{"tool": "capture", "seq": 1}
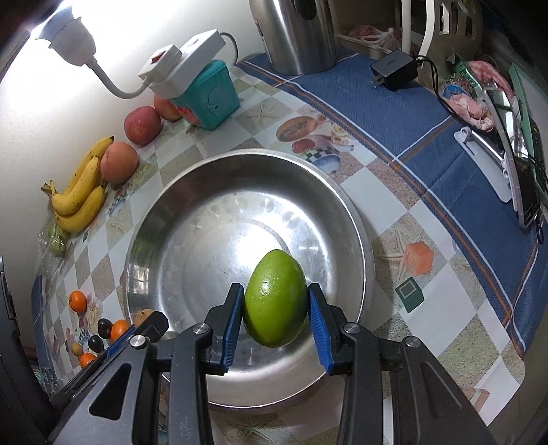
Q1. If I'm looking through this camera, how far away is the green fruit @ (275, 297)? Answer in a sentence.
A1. The green fruit @ (275, 297) sits about 0.103 m away.

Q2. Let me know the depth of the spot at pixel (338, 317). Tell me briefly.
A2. Roughly 0.088 m.

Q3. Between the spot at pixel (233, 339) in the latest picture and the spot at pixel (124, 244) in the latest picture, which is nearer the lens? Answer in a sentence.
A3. The spot at pixel (233, 339) in the latest picture is closer.

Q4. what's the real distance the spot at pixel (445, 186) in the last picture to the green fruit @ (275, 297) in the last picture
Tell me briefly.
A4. 0.206 m

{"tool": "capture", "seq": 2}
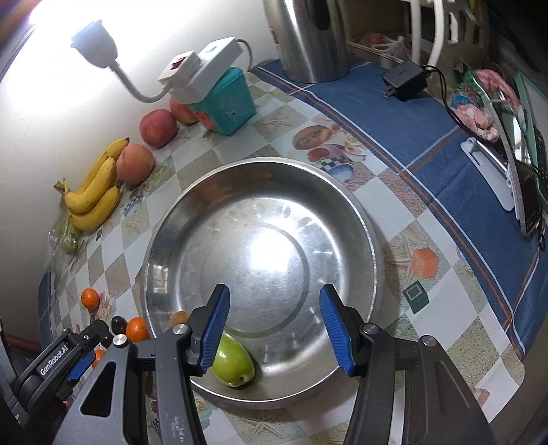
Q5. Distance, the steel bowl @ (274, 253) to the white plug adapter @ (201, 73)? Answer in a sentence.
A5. I get 0.225 m.

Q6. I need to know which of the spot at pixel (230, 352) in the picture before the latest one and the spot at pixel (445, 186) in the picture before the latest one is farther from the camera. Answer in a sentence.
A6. The spot at pixel (445, 186) in the picture before the latest one is farther.

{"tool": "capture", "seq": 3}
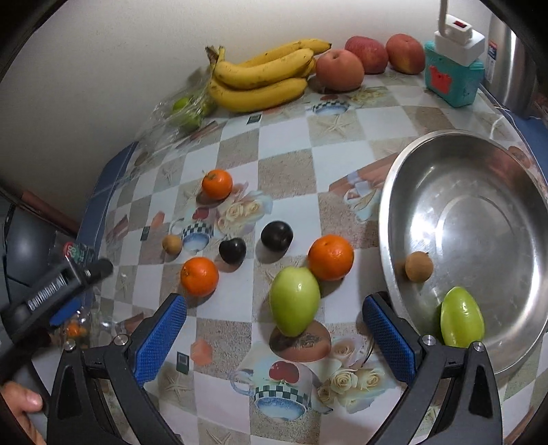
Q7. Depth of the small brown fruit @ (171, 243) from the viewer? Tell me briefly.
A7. 0.227 m, roughly.

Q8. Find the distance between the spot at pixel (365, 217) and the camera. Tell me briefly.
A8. Looks like 0.178 m.

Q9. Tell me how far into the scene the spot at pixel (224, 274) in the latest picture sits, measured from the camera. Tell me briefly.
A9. Depth: 0.211 m.

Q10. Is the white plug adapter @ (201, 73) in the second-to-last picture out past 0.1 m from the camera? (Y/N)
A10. Y

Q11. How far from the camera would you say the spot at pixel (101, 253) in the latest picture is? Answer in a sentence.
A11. It's 0.337 m away.

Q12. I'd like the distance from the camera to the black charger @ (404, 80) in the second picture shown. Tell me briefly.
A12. About 0.198 m.

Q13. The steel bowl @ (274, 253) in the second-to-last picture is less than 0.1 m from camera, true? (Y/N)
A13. N

